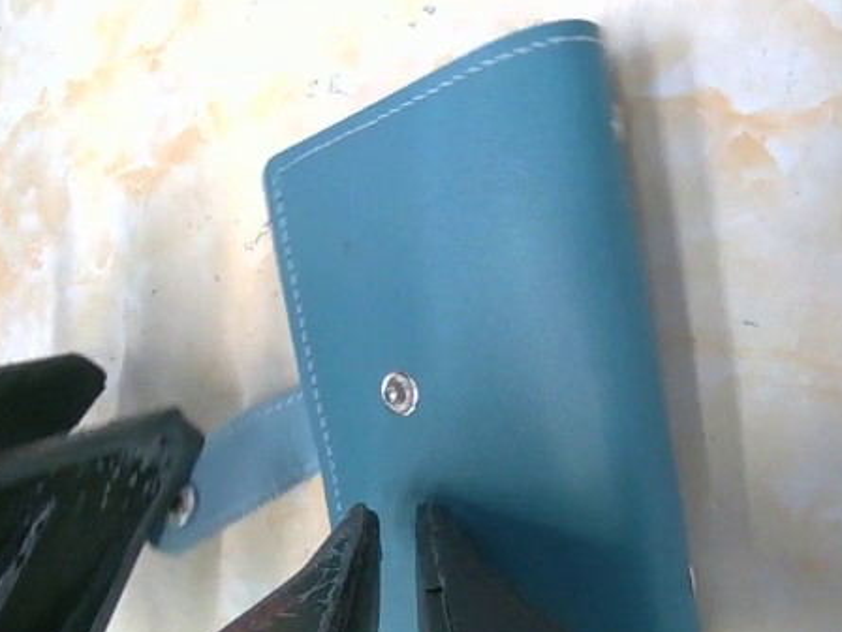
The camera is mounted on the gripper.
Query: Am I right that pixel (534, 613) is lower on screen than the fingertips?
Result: yes
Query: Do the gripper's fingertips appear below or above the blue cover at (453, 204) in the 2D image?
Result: below
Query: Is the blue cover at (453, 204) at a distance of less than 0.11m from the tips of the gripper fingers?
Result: yes
